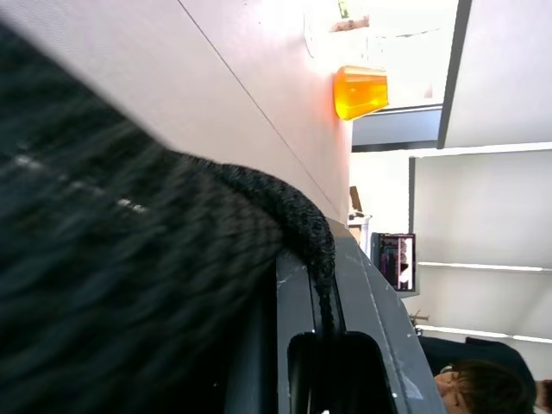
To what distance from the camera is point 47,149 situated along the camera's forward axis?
70 mm

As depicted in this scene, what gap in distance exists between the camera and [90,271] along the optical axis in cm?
6.2

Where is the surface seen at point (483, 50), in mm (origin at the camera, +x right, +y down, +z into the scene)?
(586, -449, 950)

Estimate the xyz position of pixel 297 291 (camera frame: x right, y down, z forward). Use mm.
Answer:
(4, 15, 63)

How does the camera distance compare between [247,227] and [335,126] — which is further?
[335,126]

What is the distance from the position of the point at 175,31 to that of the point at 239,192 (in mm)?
162

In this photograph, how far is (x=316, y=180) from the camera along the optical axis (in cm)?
49.0

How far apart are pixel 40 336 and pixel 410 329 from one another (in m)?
0.063

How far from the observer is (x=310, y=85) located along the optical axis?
1.540 ft

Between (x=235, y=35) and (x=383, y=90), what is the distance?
1.216ft

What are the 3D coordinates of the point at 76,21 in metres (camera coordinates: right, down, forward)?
(-0.079, -0.074, 0.133)

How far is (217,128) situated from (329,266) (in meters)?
0.191

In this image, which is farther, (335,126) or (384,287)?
(335,126)

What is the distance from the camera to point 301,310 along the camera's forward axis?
0.060 metres

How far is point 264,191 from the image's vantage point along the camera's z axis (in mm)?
74

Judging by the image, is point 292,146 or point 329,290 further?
point 292,146

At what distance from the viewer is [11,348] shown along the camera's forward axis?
2.09 inches

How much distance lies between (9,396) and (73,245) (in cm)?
2.5

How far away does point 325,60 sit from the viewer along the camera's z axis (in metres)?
0.542

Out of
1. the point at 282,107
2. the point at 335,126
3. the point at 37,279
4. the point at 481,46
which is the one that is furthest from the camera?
the point at 481,46

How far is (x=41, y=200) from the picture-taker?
0.063 metres

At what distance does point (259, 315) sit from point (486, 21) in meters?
1.079

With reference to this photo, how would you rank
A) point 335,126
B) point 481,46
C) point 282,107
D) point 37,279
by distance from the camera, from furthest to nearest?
1. point 481,46
2. point 335,126
3. point 282,107
4. point 37,279
